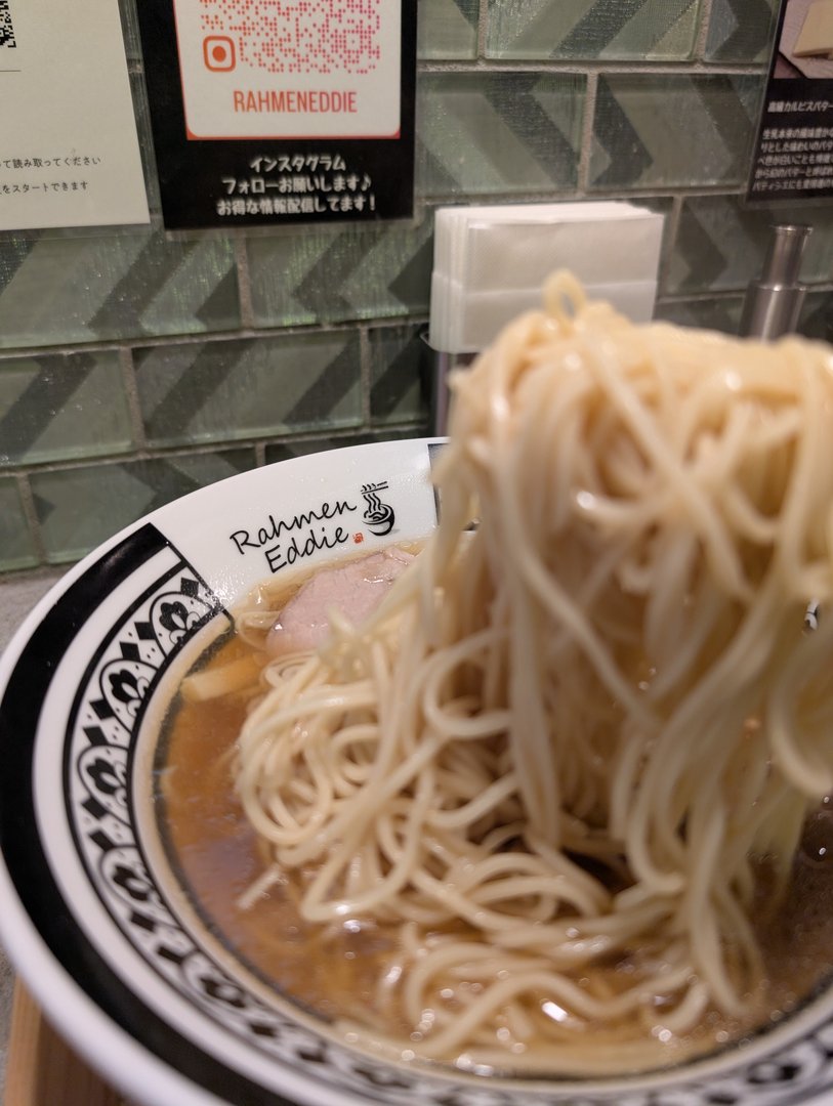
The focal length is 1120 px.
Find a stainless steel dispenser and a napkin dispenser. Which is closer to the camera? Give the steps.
Stainless steel dispenser: at (777, 286), depth ≈ 58.9 cm
Napkin dispenser: at (523, 264), depth ≈ 52.1 cm
Comparison: 52.1 < 58.9
Closer: napkin dispenser
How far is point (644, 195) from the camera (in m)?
0.58
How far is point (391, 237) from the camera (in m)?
0.55
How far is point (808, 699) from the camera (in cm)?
31.8
